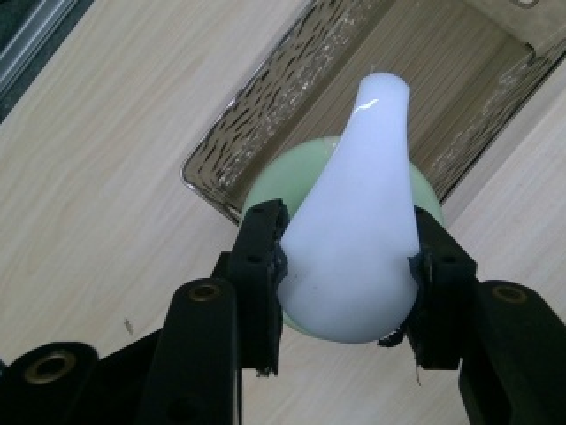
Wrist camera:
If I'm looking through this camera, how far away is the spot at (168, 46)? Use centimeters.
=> 34.8
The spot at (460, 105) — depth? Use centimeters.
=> 31.4
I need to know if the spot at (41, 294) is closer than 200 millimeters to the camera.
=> No
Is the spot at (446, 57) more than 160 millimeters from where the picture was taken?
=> Yes
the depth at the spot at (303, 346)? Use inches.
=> 13.2
